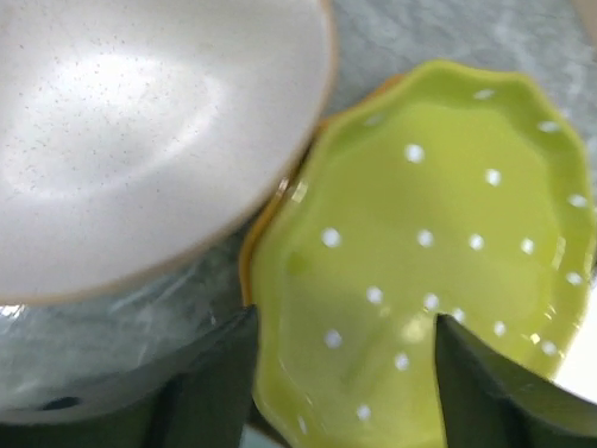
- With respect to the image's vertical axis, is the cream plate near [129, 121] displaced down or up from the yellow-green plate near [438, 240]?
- Up.
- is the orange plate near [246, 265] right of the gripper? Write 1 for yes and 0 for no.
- 0
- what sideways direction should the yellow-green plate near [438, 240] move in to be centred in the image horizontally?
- Left.
